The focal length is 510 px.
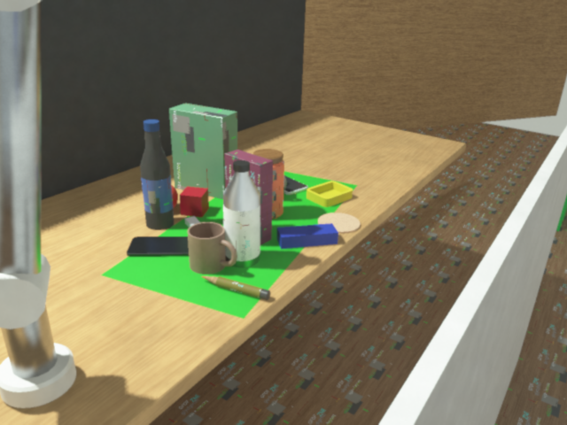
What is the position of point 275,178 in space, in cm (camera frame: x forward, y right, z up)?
(111.3, -1.8, 7.5)

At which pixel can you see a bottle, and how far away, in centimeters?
(156, 181), 105.2 centimeters

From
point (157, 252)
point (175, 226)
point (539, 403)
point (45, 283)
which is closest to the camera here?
point (45, 283)

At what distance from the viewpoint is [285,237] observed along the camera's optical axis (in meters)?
1.031

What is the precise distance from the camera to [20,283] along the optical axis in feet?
1.933

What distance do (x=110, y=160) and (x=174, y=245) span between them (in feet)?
1.528

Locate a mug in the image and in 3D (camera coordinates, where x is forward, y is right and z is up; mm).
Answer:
(208, 250), at (926, -136, -69)

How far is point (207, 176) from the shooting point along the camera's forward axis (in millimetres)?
1247

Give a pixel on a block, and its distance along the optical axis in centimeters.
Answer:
(194, 201), 114.7 centimeters

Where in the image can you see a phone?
(159,246)

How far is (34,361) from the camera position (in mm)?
650

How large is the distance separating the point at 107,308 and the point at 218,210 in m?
0.410

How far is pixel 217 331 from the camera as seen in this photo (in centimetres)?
80.1

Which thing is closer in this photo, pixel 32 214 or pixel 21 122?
pixel 21 122

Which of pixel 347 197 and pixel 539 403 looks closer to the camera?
pixel 347 197

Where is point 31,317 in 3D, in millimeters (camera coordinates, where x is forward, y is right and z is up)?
(611, -298, -124)

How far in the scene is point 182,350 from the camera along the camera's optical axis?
76.1cm

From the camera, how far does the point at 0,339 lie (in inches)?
30.53

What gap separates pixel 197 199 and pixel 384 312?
1305mm

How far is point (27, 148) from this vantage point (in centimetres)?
54.6

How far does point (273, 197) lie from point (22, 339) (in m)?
0.611
